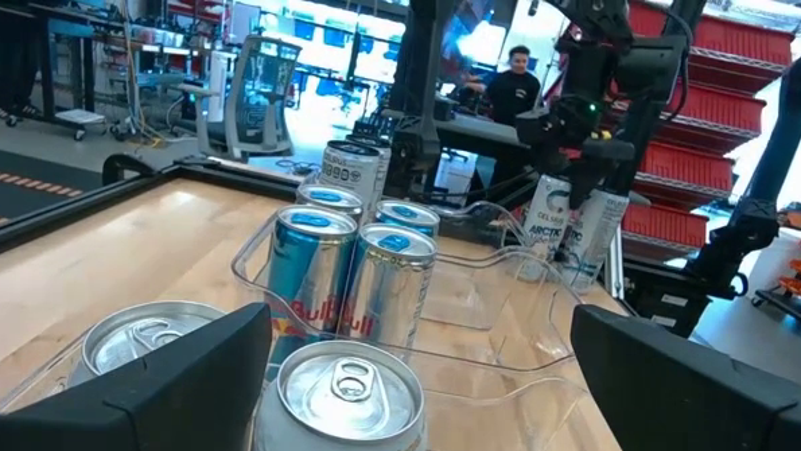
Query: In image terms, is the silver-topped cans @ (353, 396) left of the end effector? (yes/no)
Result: Yes.
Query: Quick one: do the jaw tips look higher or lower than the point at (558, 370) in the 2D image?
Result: Higher.
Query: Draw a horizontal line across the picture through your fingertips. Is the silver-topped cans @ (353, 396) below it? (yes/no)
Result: Yes.
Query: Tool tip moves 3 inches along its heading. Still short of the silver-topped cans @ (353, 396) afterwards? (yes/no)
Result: No.
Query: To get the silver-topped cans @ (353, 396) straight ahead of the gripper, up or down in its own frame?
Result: Down.
